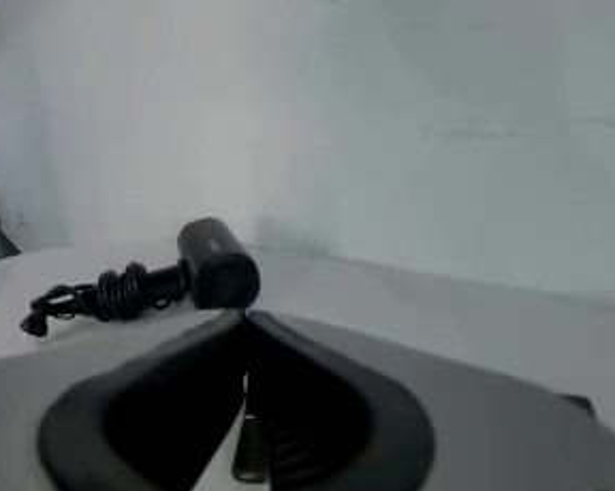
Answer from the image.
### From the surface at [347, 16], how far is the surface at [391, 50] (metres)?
Looks like 0.062 metres.

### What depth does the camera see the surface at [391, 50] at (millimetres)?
Roughly 286 millimetres from the viewpoint.

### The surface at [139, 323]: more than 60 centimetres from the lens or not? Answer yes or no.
no

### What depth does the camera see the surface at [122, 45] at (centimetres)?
I'd estimate 45.7 centimetres.

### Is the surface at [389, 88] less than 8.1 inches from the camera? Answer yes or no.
no

